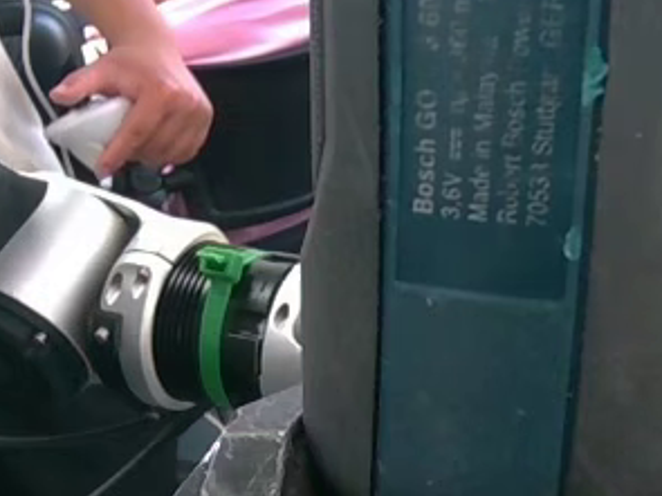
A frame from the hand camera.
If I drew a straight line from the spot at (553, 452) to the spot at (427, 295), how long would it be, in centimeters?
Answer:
1.5
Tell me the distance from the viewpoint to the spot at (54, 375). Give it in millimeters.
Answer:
291
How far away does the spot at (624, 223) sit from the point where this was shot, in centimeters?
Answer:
6.0
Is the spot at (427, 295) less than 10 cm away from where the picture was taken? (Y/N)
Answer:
Y
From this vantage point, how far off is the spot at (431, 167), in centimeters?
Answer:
6.2
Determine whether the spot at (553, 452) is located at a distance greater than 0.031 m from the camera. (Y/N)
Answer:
Y
